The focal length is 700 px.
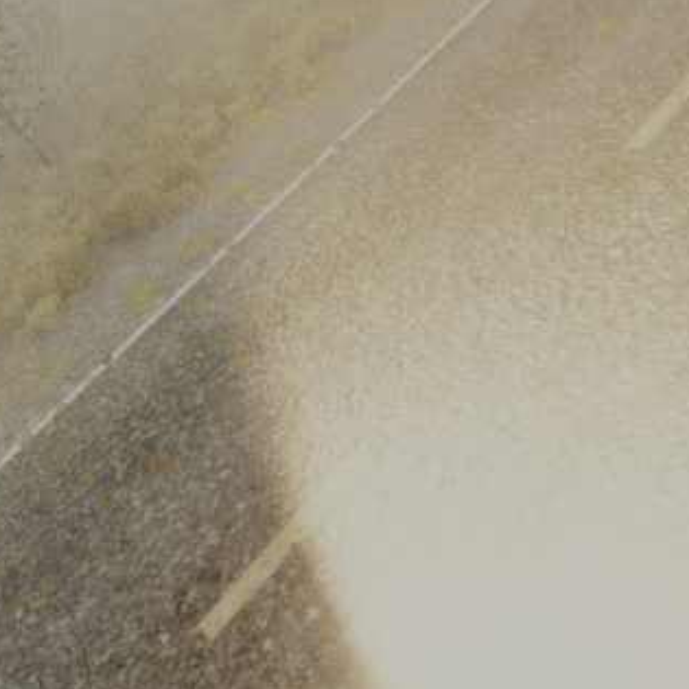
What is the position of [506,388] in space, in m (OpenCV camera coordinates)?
(1.01, 0.30, 4.82)

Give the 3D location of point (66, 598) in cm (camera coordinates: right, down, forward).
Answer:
(-205, 188, 477)

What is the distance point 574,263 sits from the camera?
548cm

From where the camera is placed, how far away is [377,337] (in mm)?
5674

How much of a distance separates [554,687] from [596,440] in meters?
1.46

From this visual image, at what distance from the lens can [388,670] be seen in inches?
144

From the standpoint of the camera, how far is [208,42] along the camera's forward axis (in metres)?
15.3

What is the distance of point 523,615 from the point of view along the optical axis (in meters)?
3.67

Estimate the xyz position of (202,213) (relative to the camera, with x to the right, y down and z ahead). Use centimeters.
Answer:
(-195, -175, 937)

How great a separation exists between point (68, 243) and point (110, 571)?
6.13m

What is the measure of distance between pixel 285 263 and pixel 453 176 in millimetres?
1760

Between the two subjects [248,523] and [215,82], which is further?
[215,82]

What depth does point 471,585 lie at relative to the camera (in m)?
3.87

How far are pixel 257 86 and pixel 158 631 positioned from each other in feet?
31.7

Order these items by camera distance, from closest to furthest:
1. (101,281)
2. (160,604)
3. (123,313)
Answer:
(160,604) → (123,313) → (101,281)

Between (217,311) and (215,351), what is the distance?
2.18ft

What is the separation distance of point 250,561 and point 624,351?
8.79ft

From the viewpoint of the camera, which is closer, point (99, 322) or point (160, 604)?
point (160, 604)

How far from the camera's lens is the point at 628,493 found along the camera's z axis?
4.01m

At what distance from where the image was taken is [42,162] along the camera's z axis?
1369cm

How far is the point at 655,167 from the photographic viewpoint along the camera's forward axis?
5.96 metres

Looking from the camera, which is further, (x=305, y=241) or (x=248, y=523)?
(x=305, y=241)

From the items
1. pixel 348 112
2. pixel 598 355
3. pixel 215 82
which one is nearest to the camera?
pixel 598 355
